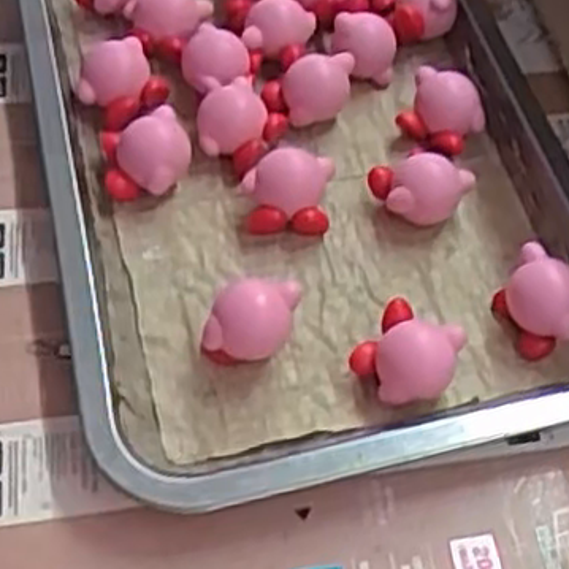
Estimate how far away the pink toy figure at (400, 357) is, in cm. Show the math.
Edges: (429, 320), (385, 405)
Actual span ≈ 3.5 cm
Span in pixels = √((429 − 385)² + (405 − 320)²) = 96 px
Focal length ≈ 1070 px
Distance = focal length × actual span ÷ span in pixels = 1070 × 3.5 ÷ 96 = 39.0 cm
